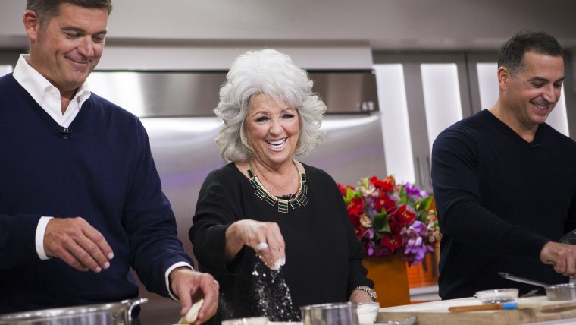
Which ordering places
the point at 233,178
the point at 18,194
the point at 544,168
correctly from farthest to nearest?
the point at 544,168, the point at 233,178, the point at 18,194

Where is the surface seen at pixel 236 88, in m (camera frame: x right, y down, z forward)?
(-0.14, -0.20, 2.05)

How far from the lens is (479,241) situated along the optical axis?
2141mm

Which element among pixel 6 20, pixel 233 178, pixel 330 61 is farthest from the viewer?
pixel 330 61

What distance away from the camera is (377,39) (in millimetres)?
4434

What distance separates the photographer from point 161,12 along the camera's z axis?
3.93 m

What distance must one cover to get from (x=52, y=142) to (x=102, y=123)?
159 millimetres

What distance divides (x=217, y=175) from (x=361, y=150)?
95.3 inches

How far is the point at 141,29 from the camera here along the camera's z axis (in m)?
3.88

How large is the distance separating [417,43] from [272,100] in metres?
2.77

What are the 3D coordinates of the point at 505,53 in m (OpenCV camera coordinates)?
(0.74, -0.37, 2.54)

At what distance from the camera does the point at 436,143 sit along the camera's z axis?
242 cm

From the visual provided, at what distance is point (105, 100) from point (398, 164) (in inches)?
118

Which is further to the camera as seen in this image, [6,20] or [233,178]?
[6,20]

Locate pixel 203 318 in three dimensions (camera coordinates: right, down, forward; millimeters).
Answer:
(-165, 304, 1456)

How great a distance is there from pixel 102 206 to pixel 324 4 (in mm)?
2799

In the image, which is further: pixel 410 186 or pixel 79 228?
pixel 410 186

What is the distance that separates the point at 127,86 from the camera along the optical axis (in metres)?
3.87

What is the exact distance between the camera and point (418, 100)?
15.8 feet

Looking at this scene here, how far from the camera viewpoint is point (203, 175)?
3.98 meters

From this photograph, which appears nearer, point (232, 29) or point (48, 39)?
point (48, 39)

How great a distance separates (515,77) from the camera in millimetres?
2475

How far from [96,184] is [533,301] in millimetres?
1039
